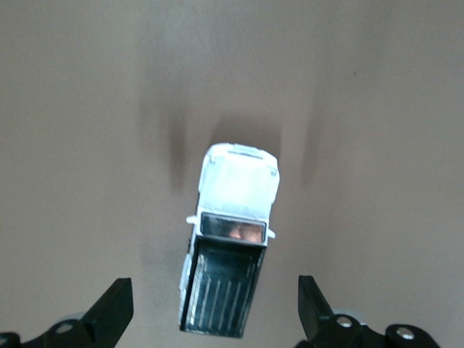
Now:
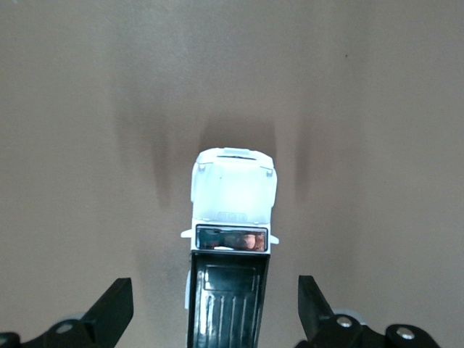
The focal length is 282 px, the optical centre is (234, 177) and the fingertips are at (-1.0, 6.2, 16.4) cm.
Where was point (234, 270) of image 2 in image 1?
[233, 257]
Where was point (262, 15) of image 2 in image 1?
[283, 26]
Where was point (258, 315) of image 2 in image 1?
[249, 300]
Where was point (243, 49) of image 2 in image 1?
[262, 55]
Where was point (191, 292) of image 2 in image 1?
[191, 273]
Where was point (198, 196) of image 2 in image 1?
[205, 187]
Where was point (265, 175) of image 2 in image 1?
[270, 173]
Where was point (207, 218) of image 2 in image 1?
[212, 208]
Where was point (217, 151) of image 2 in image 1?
[227, 146]
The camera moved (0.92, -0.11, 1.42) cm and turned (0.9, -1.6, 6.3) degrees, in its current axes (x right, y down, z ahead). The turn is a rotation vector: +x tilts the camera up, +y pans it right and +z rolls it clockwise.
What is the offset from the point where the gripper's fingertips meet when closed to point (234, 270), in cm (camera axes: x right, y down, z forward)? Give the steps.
Match in image 1: (233, 257)
Lens distortion: small
Corrected for the turn = (233, 257) rotated by (-0.9, 1.6, -6.3) degrees = (250, 261)
Shift in x = 250 - 234 = 16 px
Pixels from centre = 250 - 234 = 16 px
Depth = (focal length * move right - pixels from centre * move ahead) / shift = (282 * 0.92 - 16 * 1.42) / 16 = (259.44 - 22.72) / 16 = 236.72 / 16 = 14.8 cm
Right of the camera = (x - centre x) * depth / focal length = (234 - 234) * 14.8 / 282 = 0.0 cm
Down from the camera = (y - centre y) * depth / focal length = (270 - 177) * 14.8 / 282 = 4.9 cm
Offset = (right, down, depth) - fingertips = (0.0, 4.9, 14.8) - (-1.0, 6.2, 16.4) = (1.0, -1.3, -1.6) cm
Is that point where the fingertips would close? maybe
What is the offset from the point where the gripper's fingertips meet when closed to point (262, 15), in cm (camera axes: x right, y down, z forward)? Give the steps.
Match in image 1: (283, 26)
Lens distortion: small
Corrected for the turn = (283, 26) rotated by (-0.9, 1.6, -6.3) degrees = (274, 26)
Shift in x = 274 - 262 = 12 px
Pixels from centre = 274 - 234 = 40 px
Depth = (focal length * move right - pixels from centre * move ahead) / shift = (282 * 0.92 - 40 * 1.42) / 12 = (259.44 - 56.8) / 12 = 202.64 / 12 = 16.9 cm
Right of the camera = (x - centre x) * depth / focal length = (262 - 234) * 16.9 / 282 = 1.7 cm
Down from the camera = (y - centre y) * depth / focal length = (15 - 177) * 16.9 / 282 = -9.7 cm
Offset = (right, down, depth) - fingertips = (1.7, -9.7, 16.9) - (-1.0, 6.2, 16.4) = (2.7, -15.9, 0.5) cm
Is that point where the fingertips would close? no
